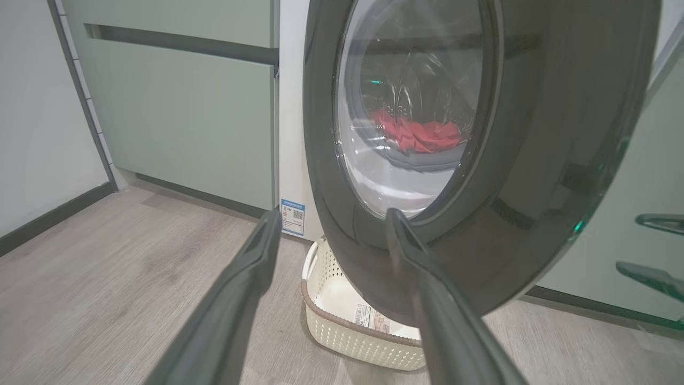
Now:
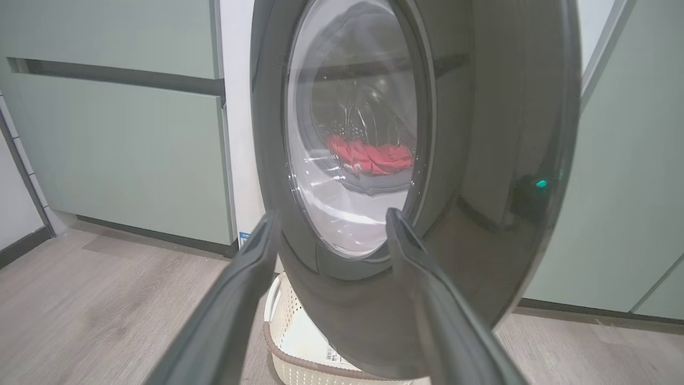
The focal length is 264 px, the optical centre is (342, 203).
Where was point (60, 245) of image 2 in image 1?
[122, 199]
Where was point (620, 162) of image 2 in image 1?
out of view
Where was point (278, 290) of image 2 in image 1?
[315, 254]
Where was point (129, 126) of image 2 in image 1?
[189, 91]
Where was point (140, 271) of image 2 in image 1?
[191, 228]
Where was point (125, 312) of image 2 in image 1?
[177, 262]
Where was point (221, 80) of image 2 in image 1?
[276, 49]
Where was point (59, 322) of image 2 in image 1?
[121, 265]
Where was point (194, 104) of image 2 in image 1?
[249, 72]
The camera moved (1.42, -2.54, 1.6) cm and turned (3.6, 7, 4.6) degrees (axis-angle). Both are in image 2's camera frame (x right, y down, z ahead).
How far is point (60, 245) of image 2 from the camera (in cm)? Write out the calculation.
Match in image 1: (122, 199)
Lens distortion: too large to triangulate
Depth by eye: about 77.8 cm
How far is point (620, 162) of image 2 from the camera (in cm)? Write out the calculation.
Match in image 1: out of view, so can't triangulate
Depth by eye: about 48.5 cm
